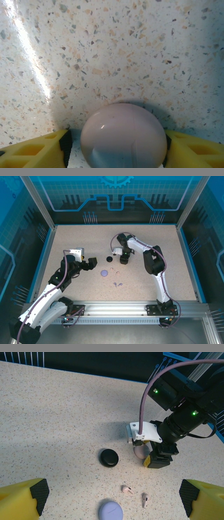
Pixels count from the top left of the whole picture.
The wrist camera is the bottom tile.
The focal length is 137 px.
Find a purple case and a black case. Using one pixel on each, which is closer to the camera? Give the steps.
Purple case: at (111, 512), depth: about 26.8 cm
Black case: at (109, 458), depth: about 34.0 cm
Comparison: 26.8 < 34.0
Closer: purple case
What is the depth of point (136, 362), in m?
0.613
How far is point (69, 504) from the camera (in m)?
0.267
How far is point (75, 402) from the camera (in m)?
0.436
